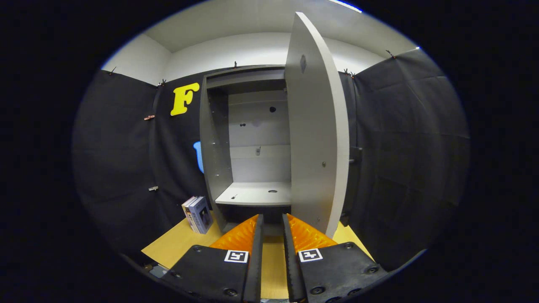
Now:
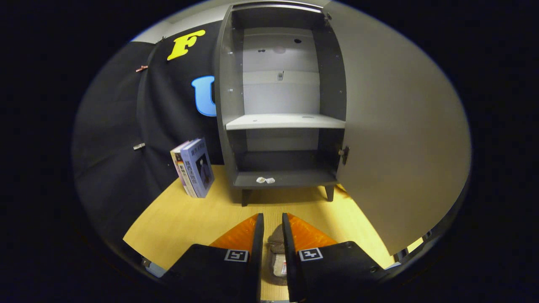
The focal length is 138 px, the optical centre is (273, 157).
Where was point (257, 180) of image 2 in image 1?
hidden
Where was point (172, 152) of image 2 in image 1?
[182, 205]
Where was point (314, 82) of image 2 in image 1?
[286, 152]
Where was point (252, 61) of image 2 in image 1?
[236, 135]
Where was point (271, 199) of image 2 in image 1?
hidden
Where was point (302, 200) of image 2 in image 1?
[271, 243]
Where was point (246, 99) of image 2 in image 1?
[234, 170]
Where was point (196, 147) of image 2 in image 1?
[199, 203]
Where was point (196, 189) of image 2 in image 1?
[199, 228]
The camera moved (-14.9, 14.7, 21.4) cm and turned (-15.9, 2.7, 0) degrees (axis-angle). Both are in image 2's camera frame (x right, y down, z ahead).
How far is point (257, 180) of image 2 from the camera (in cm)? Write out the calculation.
Same point in image 1: hidden, so can't triangulate
Depth by eye ≈ 40.9 cm
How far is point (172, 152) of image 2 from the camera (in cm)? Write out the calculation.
Same point in image 1: (182, 205)
Lens distortion: too large to triangulate
Depth by eye ≈ 39.4 cm
